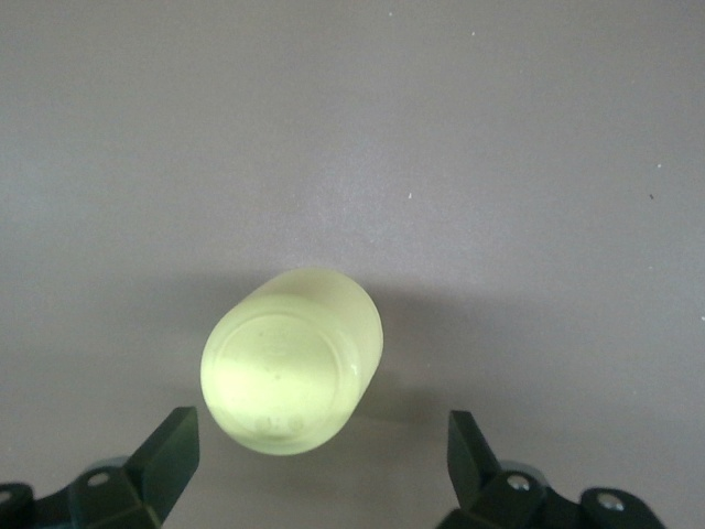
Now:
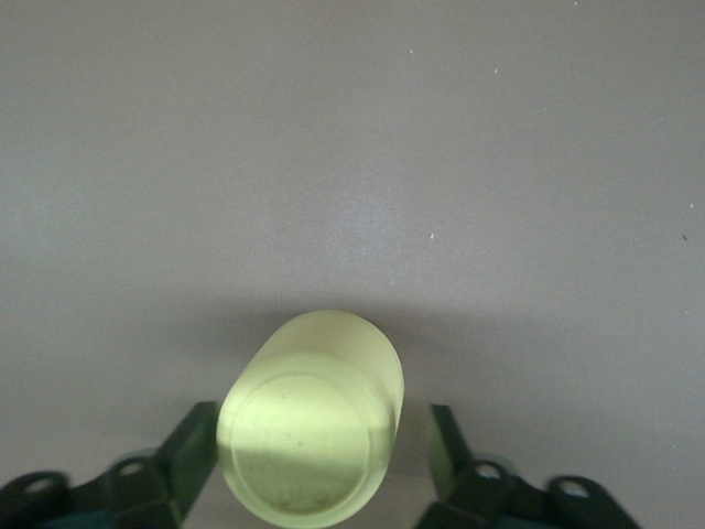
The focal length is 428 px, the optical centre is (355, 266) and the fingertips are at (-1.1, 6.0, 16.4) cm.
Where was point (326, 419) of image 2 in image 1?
[301, 355]
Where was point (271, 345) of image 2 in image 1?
[254, 294]
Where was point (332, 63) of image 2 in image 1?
[313, 27]
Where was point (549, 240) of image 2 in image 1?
[523, 200]
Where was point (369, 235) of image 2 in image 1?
[350, 195]
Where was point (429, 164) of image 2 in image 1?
[407, 126]
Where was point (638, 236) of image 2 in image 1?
[608, 195]
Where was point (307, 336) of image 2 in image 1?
[288, 286]
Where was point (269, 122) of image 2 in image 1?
[252, 86]
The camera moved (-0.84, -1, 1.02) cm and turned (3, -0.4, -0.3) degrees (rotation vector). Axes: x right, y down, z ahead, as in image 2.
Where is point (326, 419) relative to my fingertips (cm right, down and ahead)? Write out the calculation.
Match in image 1: (301, 355)
Lens distortion: small
With the camera's turn undone = (301, 355) rotated by (-3, 0.4, 0.3) degrees = (303, 378)
Shift in y = 378 − 419 = -41 px
Pixels from centre = 378 − 266 = 112 px
Depth = (focal length × move down − pixels from centre × move ahead) / shift = (428 × (-1) − 112 × 1.02) / (-41) = (-428 − 114.24) / (-41) = -542.24 / (-41) = 13.2 cm
Right of the camera = (x − centre x) × depth / focal length = (326 − 355) × 13.2 / 428 = -0.9 cm
Down from the camera = (y − centre y) × depth / focal length = (419 − 266) × 13.2 / 428 = 4.7 cm
Offset = (right, down, depth) − fingertips = (-0.9, 4.7, 13.2) − (-1.1, 6.0, 16.4) = (0.2, -1.3, -3.2) cm
Between the fingers? maybe
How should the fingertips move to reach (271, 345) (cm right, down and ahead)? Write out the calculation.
Match in image 1: (254, 294)
Lens distortion: small
With the camera's turn undone = (254, 294) rotated by (-3, 0.4, 0.3) degrees = (256, 316)
Shift in y = 316 − 345 = -29 px
Pixels from centre = 316 − 266 = 50 px
Depth = (focal length × move down − pixels from centre × move ahead) / shift = (428 × (-1) − 50 × 1.02) / (-29) = (-428 − 51) / (-29) = -479 / (-29) = 16.5 cm
Right of the camera = (x − centre x) × depth / focal length = (271 − 355) × 16.5 / 428 = -3.2 cm
Down from the camera = (y − centre y) × depth / focal length = (345 − 266) × 16.5 / 428 = 3.0 cm
Offset = (right, down, depth) − fingertips = (-3.2, 3.0, 16.5) − (-1.1, 6.0, 16.4) = (-2.1, -3.0, 0.1) cm
Between the fingers? no
